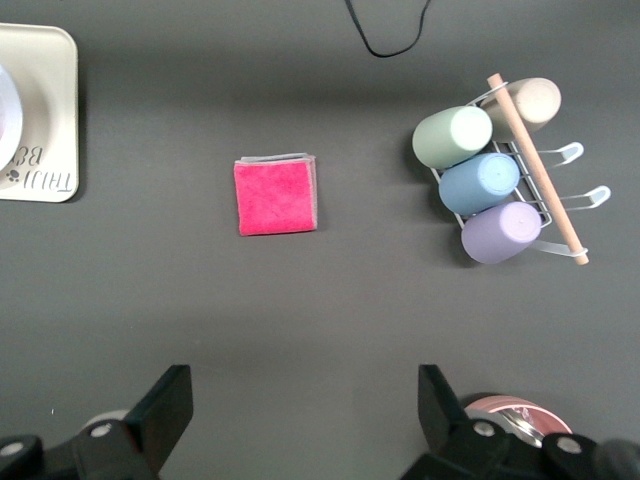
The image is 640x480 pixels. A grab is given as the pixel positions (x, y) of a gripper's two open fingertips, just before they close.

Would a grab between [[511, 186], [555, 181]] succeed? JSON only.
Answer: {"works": true}

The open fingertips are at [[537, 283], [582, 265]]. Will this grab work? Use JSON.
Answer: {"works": false, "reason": "slips"}

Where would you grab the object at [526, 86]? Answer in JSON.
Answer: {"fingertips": [[510, 191], [546, 158]]}

